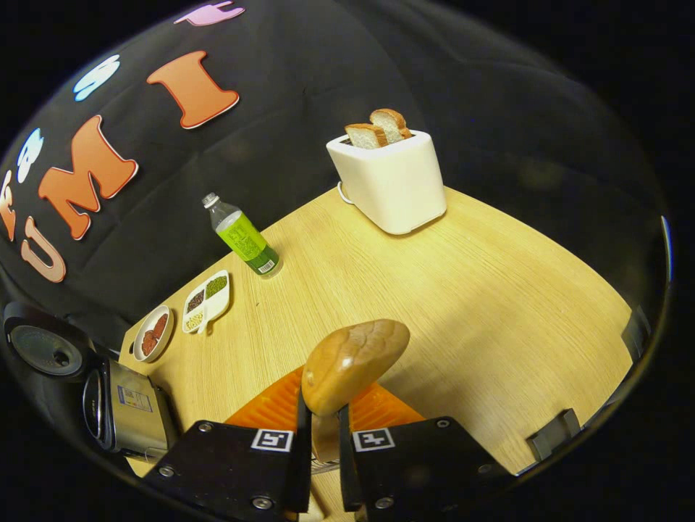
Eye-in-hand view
<question>Compute the depth of point (x=476, y=276) in camera coordinates.</question>
<answer>approximately 26.4 cm</answer>
<question>Distance from point (x=361, y=116) to point (x=476, y=276)?</question>
<answer>approximately 56.8 cm</answer>
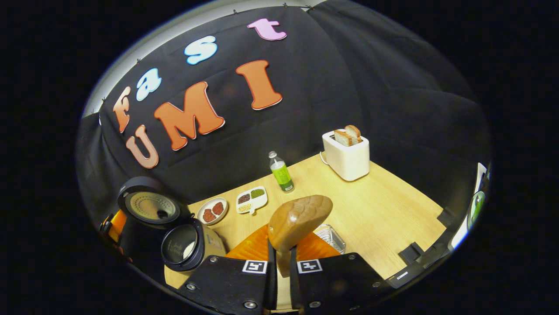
<question>Compute the depth of the tabletop near (x=384, y=210) in camera coordinates.</question>
<answer>approximately 31.8 cm</answer>
<question>Distance from the tabletop near (x=384, y=210) to point (x=339, y=138)?</question>
<answer>approximately 35.0 cm</answer>
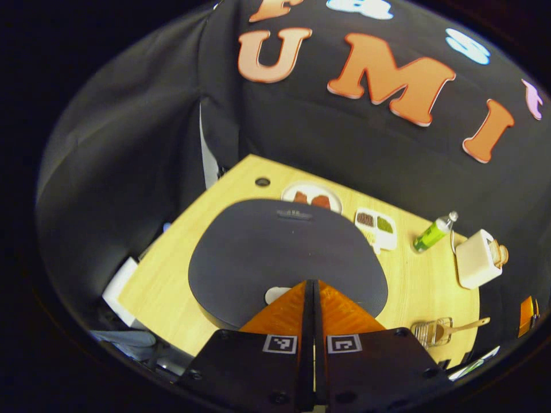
<question>Compute the depth of the dark grey rounded rice cooker near (x=284, y=252) in camera coordinates.</question>
<answer>approximately 18.5 cm</answer>
<question>Distance from point (x=326, y=292) to point (x=237, y=90)?</question>
<answer>approximately 85.3 cm</answer>
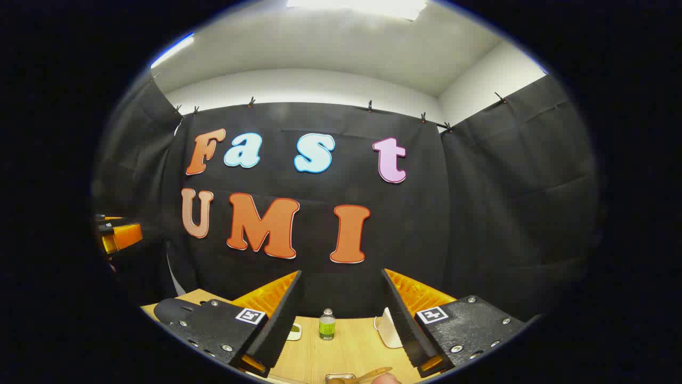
<question>Compute the depth of the green bottle near (x=327, y=324) in camera coordinates.</question>
<answer>approximately 42.8 cm</answer>
<question>Distance from point (x=372, y=233) to the green bottle near (x=327, y=324)?</question>
<answer>approximately 49.0 cm</answer>
